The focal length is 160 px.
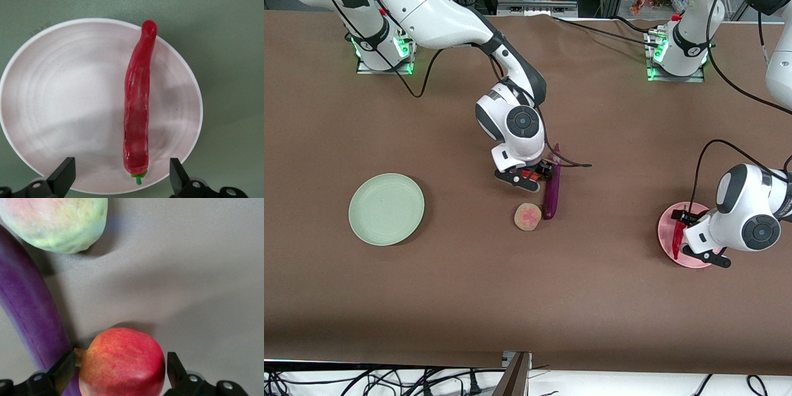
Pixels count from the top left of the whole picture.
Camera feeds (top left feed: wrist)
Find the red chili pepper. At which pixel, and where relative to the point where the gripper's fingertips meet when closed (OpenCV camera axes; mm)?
[137,111], offset (15, -52, -14)

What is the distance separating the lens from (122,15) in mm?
145

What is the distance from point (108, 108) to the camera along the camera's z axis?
0.18 m

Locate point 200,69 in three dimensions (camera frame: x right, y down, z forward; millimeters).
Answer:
(71, -34, 169)

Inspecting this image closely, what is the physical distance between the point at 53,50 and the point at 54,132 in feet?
0.31

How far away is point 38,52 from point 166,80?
12.1 cm

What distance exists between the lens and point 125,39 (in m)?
0.14

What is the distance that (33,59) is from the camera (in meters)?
0.14

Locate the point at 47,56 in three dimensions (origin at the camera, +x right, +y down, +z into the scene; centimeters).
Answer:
(-7.9, -4.1, 14.6)

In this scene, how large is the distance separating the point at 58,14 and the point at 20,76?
0.219ft

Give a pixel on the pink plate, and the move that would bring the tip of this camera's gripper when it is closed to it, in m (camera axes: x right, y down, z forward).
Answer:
(62,103), offset (-0.066, -0.060, 0.008)

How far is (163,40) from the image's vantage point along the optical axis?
130 mm

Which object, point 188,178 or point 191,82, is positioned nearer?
point 188,178

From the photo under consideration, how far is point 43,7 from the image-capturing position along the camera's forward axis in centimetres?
14.0

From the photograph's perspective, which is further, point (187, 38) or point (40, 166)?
point (40, 166)

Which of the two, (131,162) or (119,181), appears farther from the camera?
(119,181)

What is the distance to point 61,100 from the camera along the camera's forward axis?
172mm

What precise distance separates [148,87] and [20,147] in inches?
5.89

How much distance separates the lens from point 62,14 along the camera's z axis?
0.14 metres
